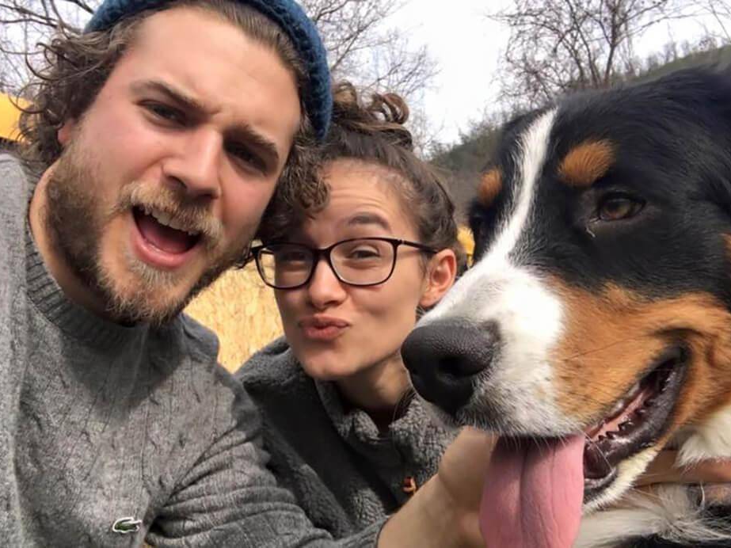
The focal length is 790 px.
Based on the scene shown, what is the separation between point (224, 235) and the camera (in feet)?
9.46

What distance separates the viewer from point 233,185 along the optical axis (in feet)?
9.36

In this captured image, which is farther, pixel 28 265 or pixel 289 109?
pixel 289 109

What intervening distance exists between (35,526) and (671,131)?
2314 mm

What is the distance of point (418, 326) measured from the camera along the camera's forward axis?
1.93m

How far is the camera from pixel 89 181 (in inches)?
106

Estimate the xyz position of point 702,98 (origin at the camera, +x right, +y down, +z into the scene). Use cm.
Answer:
(100, -52, 234)

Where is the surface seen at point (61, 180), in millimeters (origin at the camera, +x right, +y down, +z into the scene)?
(-1050, -324, 2715)

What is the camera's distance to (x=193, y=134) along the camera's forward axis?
108 inches

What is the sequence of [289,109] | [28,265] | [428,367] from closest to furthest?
1. [428,367]
2. [28,265]
3. [289,109]

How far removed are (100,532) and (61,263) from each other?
0.92m

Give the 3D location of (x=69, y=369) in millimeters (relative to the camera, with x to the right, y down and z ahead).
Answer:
(-982, 316, 2606)

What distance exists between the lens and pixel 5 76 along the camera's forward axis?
44.7ft

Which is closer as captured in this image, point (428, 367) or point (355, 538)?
point (428, 367)

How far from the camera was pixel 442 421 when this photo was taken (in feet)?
6.91

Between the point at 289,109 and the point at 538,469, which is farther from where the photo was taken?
the point at 289,109

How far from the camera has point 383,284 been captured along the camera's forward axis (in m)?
3.08

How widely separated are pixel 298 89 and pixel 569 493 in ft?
6.25

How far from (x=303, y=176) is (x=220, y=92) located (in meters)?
0.51

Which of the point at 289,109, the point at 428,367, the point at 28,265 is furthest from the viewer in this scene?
the point at 289,109

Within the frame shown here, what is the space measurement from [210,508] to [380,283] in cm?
105

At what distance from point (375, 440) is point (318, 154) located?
1.19 metres

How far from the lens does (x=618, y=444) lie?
198 cm
